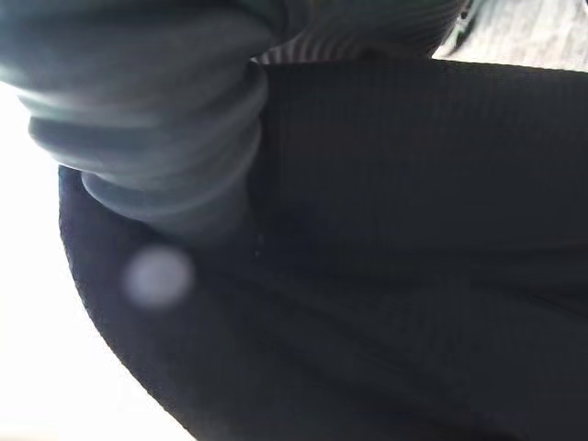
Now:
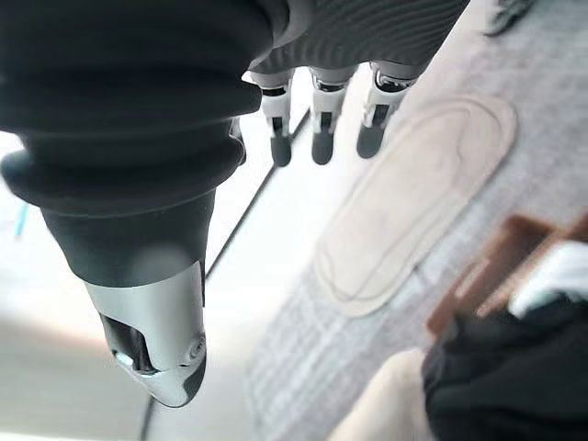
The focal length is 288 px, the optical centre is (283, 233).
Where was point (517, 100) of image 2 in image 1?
hidden
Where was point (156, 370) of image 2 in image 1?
moved
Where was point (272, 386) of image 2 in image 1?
out of view
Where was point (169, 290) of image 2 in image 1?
moved
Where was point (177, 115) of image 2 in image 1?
on the gripper
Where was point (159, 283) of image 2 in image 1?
moved
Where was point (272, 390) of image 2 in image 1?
out of view
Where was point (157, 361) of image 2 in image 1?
out of view
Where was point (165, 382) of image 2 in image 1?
out of view
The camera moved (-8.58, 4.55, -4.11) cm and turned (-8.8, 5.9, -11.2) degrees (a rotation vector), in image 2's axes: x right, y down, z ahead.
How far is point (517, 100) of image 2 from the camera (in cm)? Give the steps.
Match in image 1: hidden, so can't triangulate
Depth by eye ≈ 67.1 cm
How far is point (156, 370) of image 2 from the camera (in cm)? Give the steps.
Match in image 1: it moved, so can't triangulate
Depth by eye ≈ 7.4 cm
